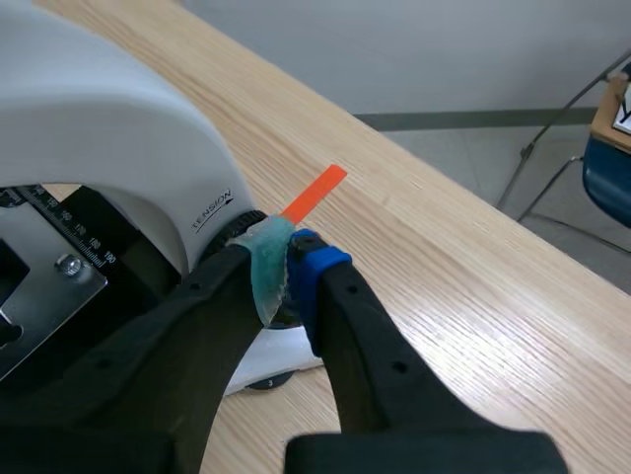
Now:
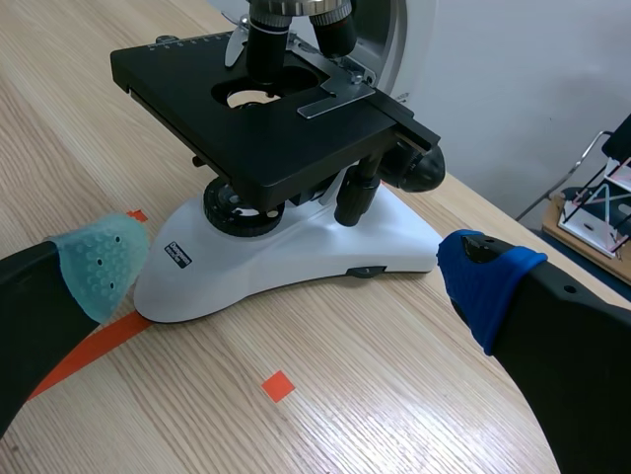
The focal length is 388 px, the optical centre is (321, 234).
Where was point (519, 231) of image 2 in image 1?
[512, 236]
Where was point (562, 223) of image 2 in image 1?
[619, 123]
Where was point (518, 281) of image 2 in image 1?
on the gripper
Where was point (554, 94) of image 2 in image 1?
out of view
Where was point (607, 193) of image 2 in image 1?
out of view
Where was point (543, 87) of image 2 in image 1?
out of view
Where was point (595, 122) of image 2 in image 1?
out of view
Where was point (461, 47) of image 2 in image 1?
out of view
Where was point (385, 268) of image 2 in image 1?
[295, 370]
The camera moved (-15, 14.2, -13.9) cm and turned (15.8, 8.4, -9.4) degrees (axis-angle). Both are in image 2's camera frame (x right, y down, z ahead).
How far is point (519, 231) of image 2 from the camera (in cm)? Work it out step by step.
In image 1: (512, 236)
Lens distortion: small
With the camera's turn undone = (512, 236) rotated by (-15.8, -8.4, 9.4) degrees = (442, 369)
Shift in y = 369 − 231 = 138 px
Pixels from centre = 369 − 234 = 135 px
Depth = (focal length × move down − pixels from centre × move ahead) ÷ shift = (388 × 14.2 − 135 × (-13.9)) ÷ 138 = (5509.6 − (-1876.5)) ÷ 138 = 7386.1 ÷ 138 = 53.5 cm
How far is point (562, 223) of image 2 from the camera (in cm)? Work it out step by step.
In image 1: (619, 123)
Lens distortion: small
With the camera's turn undone = (619, 123) rotated by (-15.8, -8.4, 9.4) degrees = (536, 277)
Shift in y = 277 − 223 = 54 px
Pixels from centre = 277 − 234 = 43 px
Depth = (focal length × move down − pixels from centre × move ahead) ÷ shift = (388 × 14.2 − 43 × (-13.9)) ÷ 54 = (5509.6 − (-597.7)) ÷ 54 = 6107.3 ÷ 54 = 113.1 cm
